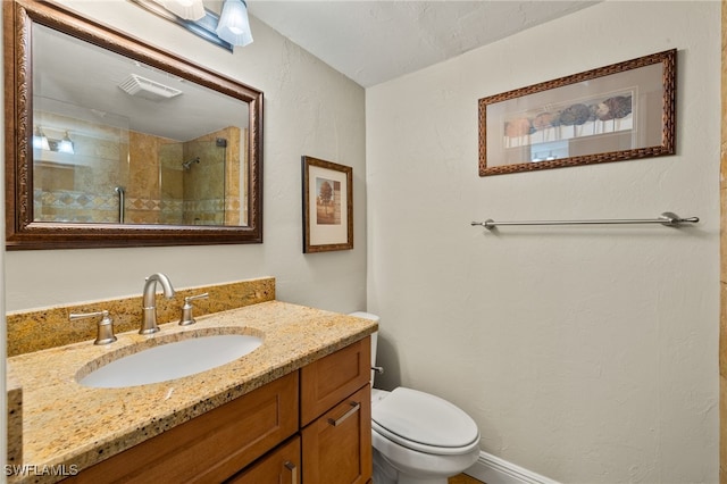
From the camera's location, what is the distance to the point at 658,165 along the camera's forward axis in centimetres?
128

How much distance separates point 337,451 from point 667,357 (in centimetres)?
128

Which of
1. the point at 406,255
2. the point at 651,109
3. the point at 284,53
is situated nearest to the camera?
the point at 651,109

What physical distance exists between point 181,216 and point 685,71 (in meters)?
1.92

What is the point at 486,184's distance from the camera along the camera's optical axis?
1.66 meters

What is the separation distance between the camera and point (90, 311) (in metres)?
0.98

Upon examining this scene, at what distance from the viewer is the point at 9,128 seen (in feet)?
2.78

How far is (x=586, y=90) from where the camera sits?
1405 mm

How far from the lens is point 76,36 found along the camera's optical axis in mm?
969

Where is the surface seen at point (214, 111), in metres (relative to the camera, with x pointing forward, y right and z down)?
(1.30, -0.58, -0.51)

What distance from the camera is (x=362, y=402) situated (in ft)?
3.56

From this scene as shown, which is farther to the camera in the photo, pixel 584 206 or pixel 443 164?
pixel 443 164

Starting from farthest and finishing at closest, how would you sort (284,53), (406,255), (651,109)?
(406,255) > (284,53) > (651,109)

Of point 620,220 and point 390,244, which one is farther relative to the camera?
point 390,244

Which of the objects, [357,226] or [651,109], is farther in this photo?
[357,226]

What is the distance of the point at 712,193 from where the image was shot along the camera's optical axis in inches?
46.7

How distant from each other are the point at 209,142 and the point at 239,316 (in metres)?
0.67

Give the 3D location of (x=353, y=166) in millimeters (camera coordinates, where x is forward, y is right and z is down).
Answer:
(2006, -58, -456)

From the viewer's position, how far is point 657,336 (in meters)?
1.29

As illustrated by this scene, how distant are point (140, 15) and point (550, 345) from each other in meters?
2.04

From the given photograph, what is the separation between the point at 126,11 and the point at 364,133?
127 cm

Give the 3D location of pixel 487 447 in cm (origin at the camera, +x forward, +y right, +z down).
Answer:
(166, 62, 103)

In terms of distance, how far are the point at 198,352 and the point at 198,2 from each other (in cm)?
118
